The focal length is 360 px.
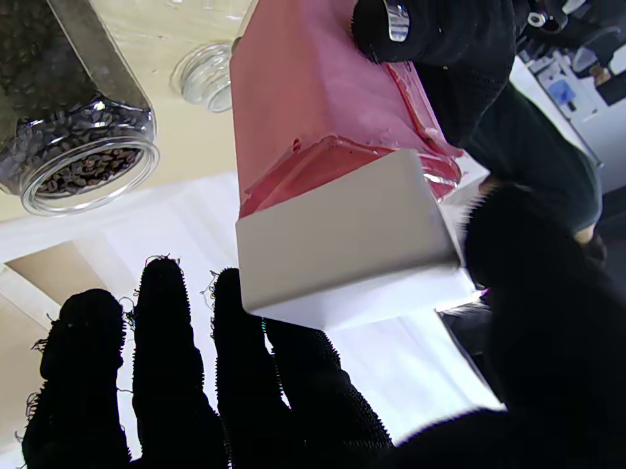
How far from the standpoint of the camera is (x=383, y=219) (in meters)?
0.093

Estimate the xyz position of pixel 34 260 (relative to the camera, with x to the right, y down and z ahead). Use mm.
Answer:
(-401, 37, 464)

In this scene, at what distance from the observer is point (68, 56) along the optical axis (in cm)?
19.6

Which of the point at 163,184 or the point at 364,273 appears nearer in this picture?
the point at 364,273

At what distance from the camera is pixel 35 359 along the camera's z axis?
402 mm

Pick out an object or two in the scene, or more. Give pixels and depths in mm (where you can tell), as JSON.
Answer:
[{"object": "pink jar", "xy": [306, 97]}, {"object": "lid", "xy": [345, 241], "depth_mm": 94}]

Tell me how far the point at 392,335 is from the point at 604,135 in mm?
4018

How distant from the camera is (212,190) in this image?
2.657 ft

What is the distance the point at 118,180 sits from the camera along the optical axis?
10.30 inches

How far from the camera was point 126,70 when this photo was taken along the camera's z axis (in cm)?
23.3

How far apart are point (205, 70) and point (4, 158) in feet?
0.875

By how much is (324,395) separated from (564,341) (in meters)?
0.072

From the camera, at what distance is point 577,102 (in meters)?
3.791

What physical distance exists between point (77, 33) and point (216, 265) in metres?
0.518

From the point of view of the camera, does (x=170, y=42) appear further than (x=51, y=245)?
No

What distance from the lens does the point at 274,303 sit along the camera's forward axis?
0.317 feet

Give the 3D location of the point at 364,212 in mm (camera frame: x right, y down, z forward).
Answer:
(13, -6, 96)
